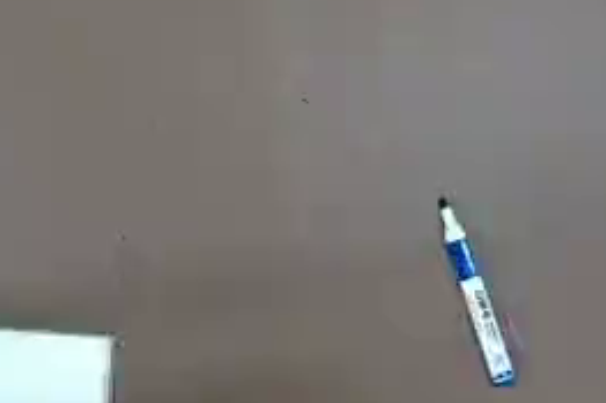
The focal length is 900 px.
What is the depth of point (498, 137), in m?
0.61
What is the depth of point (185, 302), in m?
0.62
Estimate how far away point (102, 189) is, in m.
0.61
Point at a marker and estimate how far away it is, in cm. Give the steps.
Pixel: (478, 298)
Edge pixels: (442, 198), (506, 386)
Span in the image = sqrt((506 - 442)^2 + (386 - 198)^2) = 199 px
Actual span: about 13.8 cm
Distance = focal length * actual span / span in the image = 900 * 13.8 / 199 = 62.4 cm
